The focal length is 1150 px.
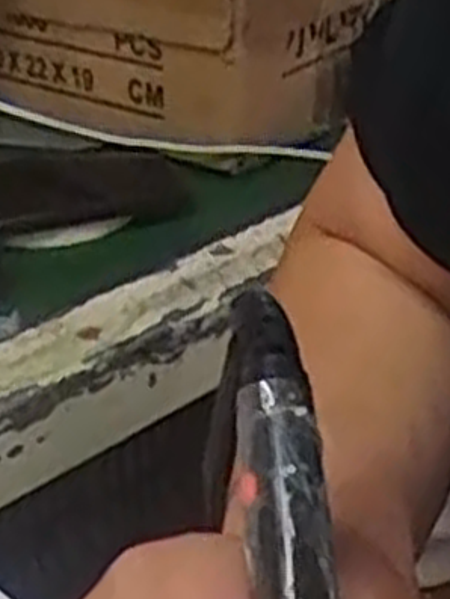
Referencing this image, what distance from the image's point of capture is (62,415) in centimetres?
47.7

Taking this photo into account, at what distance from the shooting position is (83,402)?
48.2cm

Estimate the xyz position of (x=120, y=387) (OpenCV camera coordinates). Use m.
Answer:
(-0.045, 0.038, 0.495)

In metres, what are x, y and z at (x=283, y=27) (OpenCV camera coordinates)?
(0.032, -0.151, 0.664)

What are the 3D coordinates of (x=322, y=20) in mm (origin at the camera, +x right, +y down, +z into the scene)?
(57, -162, 695)

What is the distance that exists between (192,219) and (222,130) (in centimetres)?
6.2

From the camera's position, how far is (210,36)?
0.754 meters

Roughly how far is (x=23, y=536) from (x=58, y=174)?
23.9 cm

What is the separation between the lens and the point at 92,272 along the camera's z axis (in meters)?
0.606

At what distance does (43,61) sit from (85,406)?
12.34 inches

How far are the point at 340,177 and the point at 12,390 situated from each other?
0.155m

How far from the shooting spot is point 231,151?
672 millimetres

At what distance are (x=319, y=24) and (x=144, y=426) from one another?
297mm

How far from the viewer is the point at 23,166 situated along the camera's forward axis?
2.155ft

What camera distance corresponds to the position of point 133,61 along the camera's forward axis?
0.684m

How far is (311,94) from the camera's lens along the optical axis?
0.718 meters

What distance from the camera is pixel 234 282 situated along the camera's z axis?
1.777 ft
